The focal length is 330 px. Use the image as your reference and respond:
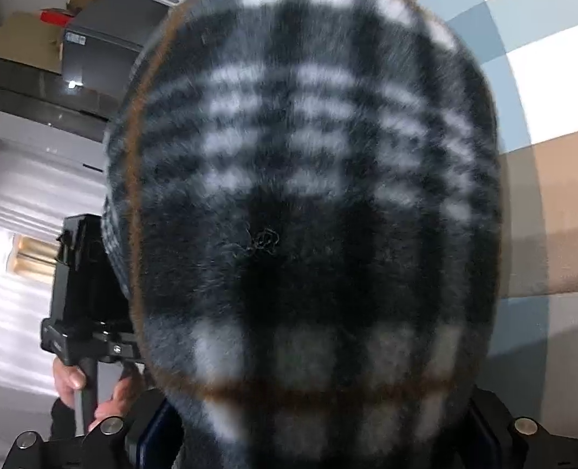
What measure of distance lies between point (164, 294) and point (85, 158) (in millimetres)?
3236

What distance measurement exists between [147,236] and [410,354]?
0.060 m

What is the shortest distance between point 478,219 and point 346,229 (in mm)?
33

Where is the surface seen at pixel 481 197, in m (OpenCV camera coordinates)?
(0.044, -0.009, 0.068)

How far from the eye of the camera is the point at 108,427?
0.073m

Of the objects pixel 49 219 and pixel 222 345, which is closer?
pixel 222 345

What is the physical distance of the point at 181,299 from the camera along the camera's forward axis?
0.208 ft

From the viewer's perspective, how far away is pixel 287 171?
61mm

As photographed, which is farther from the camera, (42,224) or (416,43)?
(42,224)

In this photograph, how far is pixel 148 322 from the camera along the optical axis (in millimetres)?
67

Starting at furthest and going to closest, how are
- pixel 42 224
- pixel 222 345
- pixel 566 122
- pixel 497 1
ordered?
1. pixel 42 224
2. pixel 497 1
3. pixel 566 122
4. pixel 222 345

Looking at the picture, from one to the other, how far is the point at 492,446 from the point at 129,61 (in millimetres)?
2088

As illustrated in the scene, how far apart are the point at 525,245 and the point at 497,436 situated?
6.6 cm

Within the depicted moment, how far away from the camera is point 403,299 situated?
6.1 centimetres

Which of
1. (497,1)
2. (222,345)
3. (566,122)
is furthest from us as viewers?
(497,1)

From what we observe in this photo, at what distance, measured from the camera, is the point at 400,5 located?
0.216ft

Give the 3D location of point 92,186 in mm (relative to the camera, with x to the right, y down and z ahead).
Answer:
(-1874, -489, 2767)

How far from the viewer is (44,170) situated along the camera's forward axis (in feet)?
8.215

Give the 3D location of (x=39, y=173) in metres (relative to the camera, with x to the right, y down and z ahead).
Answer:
(-2.364, -0.622, 2.478)

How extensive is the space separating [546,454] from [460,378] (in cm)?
3.5

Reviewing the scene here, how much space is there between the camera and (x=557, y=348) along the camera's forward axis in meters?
0.076

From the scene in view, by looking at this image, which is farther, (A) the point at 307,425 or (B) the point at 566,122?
(B) the point at 566,122

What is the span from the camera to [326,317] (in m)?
0.060
